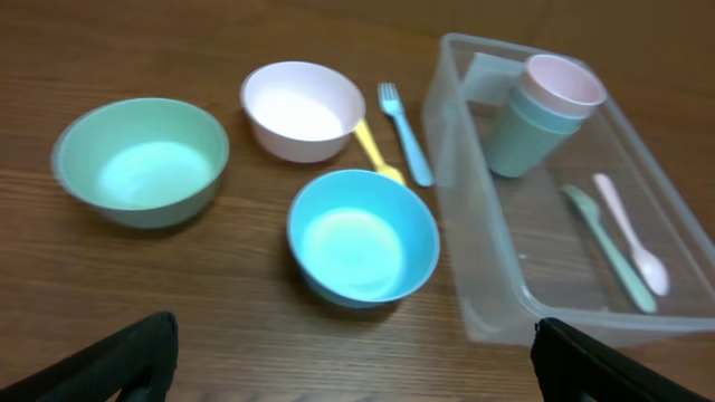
**Question:** From the jaws, how far left or right is the blue bowl at (x=363, y=235)? Measure in inches. Reply in plain English.
**Answer:** Around 0.2 inches to the right.

**Question:** Which way, and how far, should the hand shift sideways to be centered on the teal spoon at (x=584, y=202)? Measure in inches. Reply in plain English.
**Answer:** Around 9.7 inches to the right.

**Question:** What's the left-right separation from the fingertips to the white spoon at (x=651, y=268)? Measure in inches. Reply in plain English.
**Answer:** About 9.9 inches to the right.

